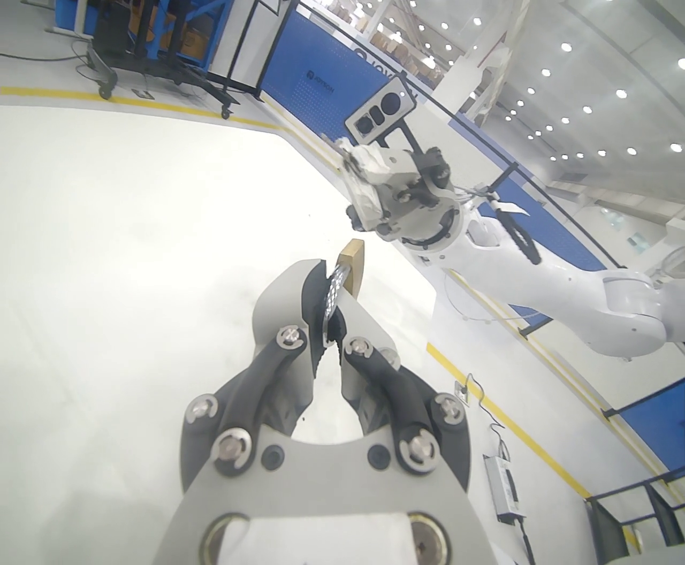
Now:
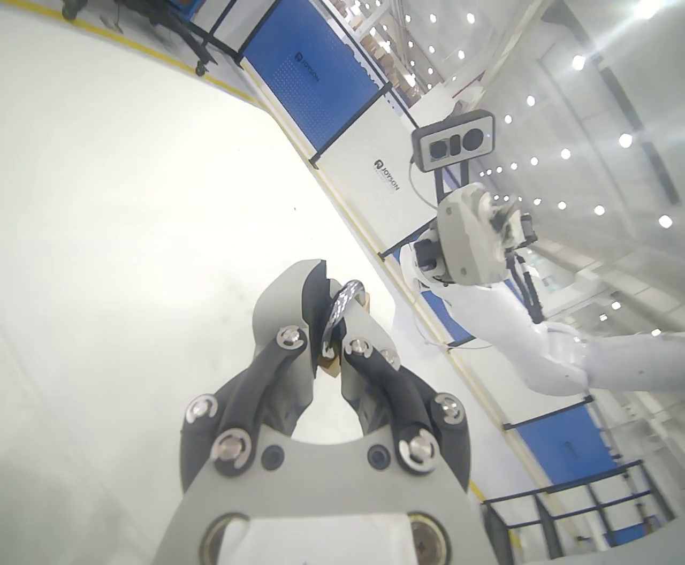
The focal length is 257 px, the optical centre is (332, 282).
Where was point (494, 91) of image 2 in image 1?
[522, 48]
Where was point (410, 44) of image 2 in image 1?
[421, 27]
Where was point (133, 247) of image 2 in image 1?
[154, 273]
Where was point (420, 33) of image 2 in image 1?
[429, 13]
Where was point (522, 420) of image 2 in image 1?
[625, 404]
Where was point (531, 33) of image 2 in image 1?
out of view
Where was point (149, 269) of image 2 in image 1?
[168, 288]
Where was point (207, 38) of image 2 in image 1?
[226, 83]
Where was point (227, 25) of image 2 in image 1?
[241, 66]
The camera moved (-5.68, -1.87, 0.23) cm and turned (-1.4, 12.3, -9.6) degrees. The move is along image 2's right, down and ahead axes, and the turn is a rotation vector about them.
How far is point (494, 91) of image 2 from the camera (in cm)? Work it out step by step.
Match in image 1: (522, 48)
Lens distortion: too large to triangulate
Depth ≈ 435.6 cm
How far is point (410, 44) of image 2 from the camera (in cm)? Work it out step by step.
Match in image 1: (421, 27)
Lens distortion: too large to triangulate
Depth ≈ 453.0 cm
